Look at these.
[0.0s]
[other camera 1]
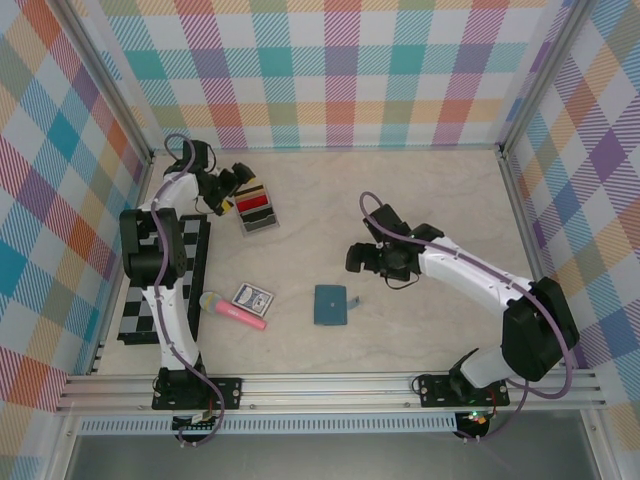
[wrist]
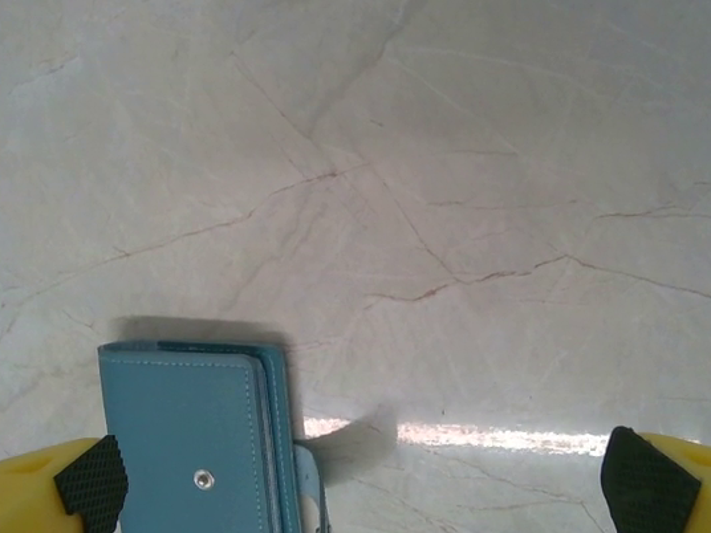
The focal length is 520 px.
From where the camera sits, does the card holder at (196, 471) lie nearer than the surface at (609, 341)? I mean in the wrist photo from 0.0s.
no

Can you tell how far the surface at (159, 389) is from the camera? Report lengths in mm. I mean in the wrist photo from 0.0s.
202 millimetres

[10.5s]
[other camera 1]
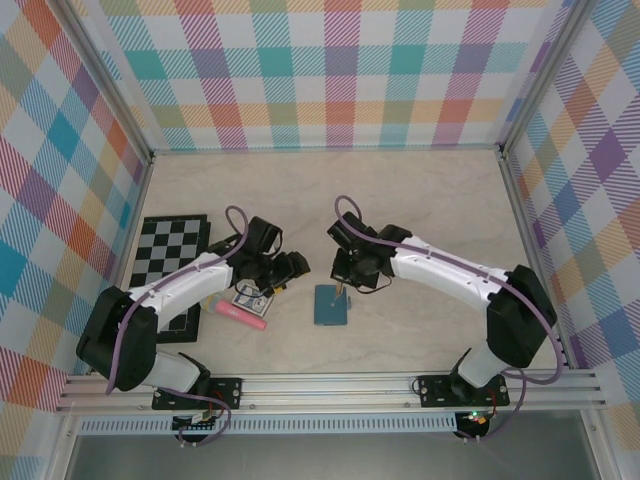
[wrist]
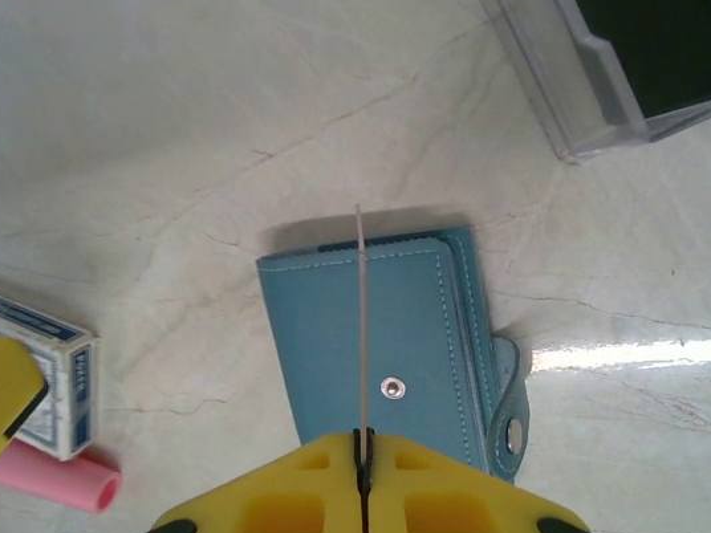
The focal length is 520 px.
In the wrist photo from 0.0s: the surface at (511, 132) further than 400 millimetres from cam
no

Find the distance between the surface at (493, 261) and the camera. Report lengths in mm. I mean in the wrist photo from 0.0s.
174 millimetres

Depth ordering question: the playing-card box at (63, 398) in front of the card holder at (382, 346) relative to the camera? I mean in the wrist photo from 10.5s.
no

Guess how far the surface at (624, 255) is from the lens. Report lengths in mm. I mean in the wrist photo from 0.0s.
162 millimetres

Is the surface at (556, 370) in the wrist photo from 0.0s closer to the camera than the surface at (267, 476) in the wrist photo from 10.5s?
no

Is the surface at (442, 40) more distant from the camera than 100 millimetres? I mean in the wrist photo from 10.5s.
yes

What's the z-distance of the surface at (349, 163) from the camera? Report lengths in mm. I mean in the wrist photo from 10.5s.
186 millimetres

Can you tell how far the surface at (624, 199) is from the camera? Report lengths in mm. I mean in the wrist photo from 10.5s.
160 millimetres

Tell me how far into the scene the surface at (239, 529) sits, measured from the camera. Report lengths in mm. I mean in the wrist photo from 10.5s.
64 millimetres

